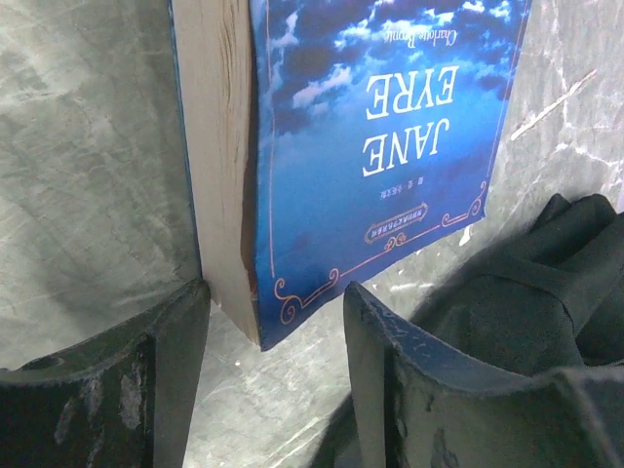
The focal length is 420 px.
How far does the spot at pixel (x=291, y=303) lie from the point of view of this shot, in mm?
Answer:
about 137 millimetres
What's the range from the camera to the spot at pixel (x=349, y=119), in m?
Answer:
about 0.126 metres
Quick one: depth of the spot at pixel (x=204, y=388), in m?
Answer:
about 0.172 metres
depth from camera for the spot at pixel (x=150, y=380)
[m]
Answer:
about 0.085 metres
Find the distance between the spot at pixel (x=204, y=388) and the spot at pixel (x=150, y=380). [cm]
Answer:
about 9.4 centimetres
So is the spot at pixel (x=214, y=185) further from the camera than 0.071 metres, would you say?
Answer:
yes
